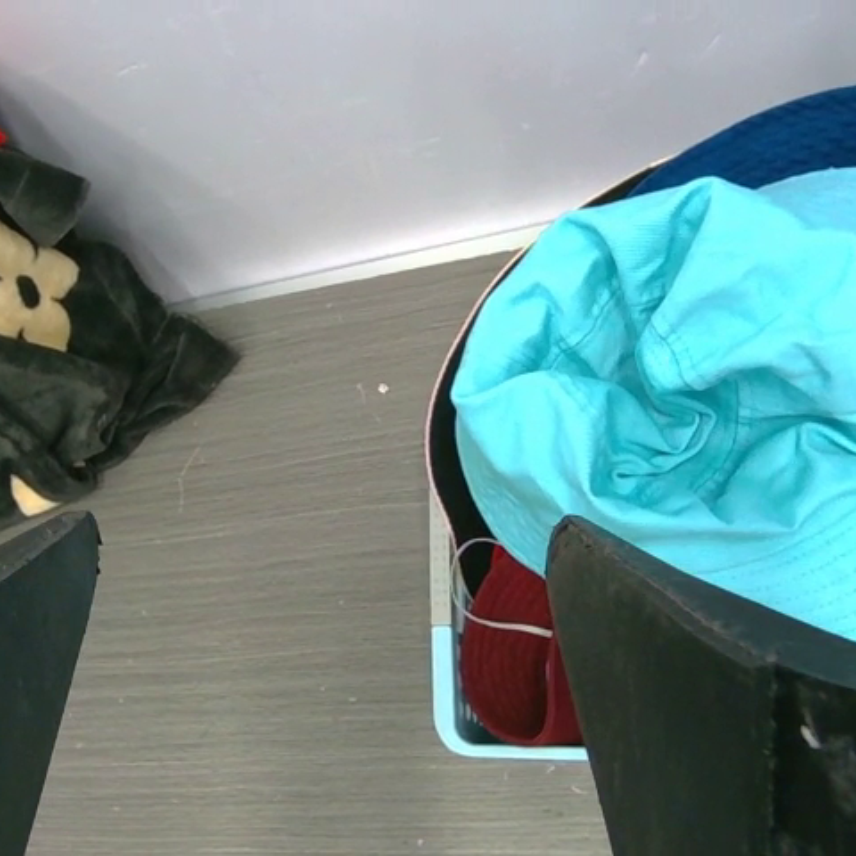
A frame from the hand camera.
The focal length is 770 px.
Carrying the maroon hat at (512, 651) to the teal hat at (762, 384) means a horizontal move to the right in the frame.
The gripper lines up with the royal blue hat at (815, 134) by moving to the right.
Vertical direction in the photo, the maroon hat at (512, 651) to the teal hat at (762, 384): up.
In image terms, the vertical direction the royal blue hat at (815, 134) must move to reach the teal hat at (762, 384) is down.
